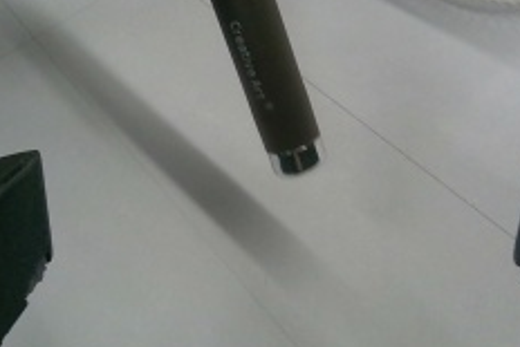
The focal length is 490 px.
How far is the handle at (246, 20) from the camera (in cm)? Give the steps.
Real span ≈ 1.7 cm
Edges: (223, 29), (278, 9)
Apparent span = √((278 − 223)² + (29 − 9)²) = 59 px
Distance from the camera = focal length × real span ÷ apparent span = 490 × 1.7 ÷ 59 = 14.1 cm
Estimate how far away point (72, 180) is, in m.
0.236
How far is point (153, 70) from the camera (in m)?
0.270
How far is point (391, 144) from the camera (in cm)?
22.3
